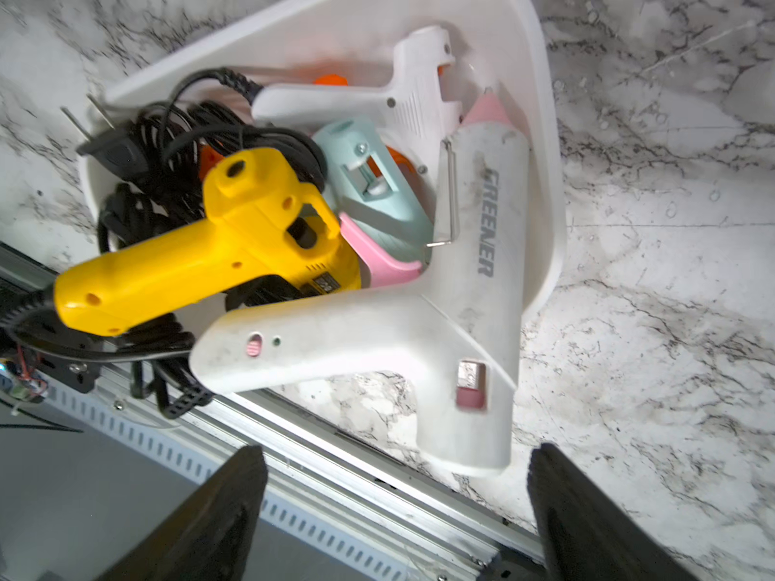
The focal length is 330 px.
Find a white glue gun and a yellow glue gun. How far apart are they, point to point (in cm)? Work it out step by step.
White glue gun: pixel (436, 328), depth: about 12.3 cm
Yellow glue gun: pixel (249, 240), depth: about 12.8 cm
Difference in the image plane: about 7.9 cm
Depth difference = 12.8 - 12.3 = 0.5 cm
Distance = sqrt(difference in the image plane^2 + depth difference^2) = sqrt(7.9^2 + 0.5^2) = 7.9 cm
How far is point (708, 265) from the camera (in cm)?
19.8
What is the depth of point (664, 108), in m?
0.178
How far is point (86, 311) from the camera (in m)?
0.128
